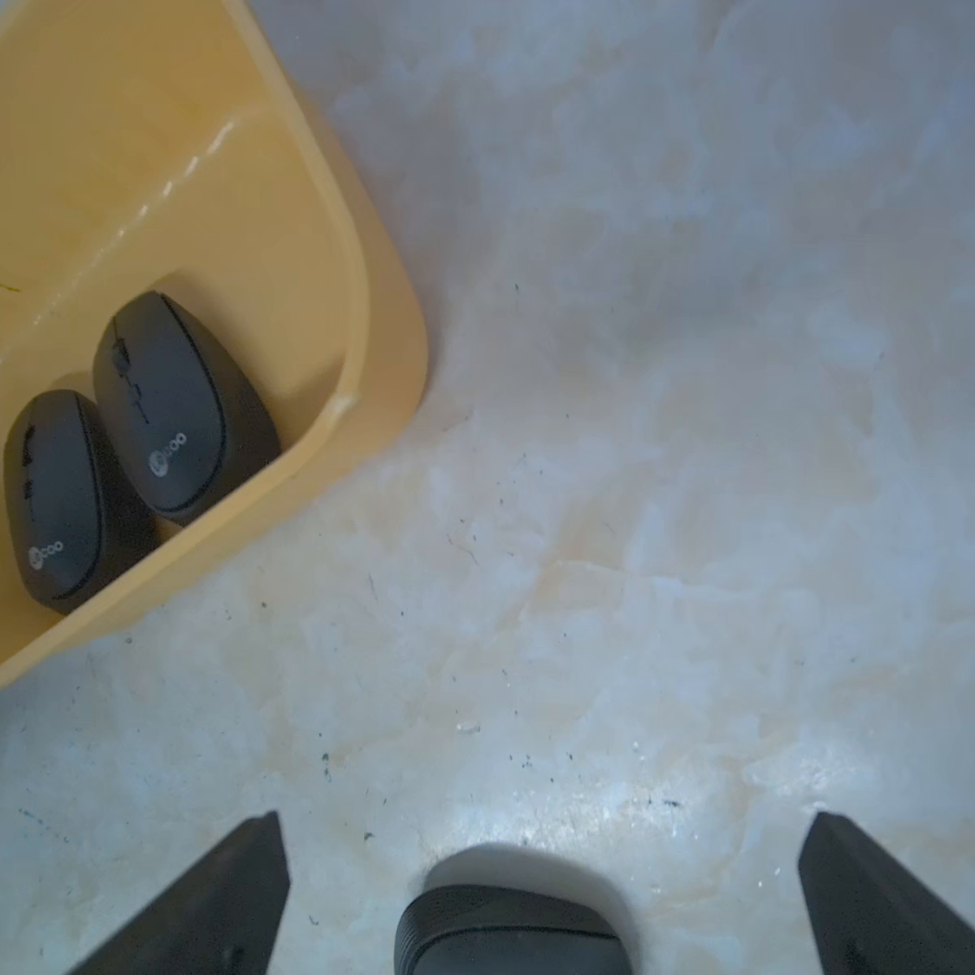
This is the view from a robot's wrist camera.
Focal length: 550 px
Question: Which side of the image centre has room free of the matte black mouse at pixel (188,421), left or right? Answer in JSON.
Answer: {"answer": "right"}

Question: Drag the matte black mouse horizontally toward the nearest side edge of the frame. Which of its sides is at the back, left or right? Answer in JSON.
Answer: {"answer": "right"}

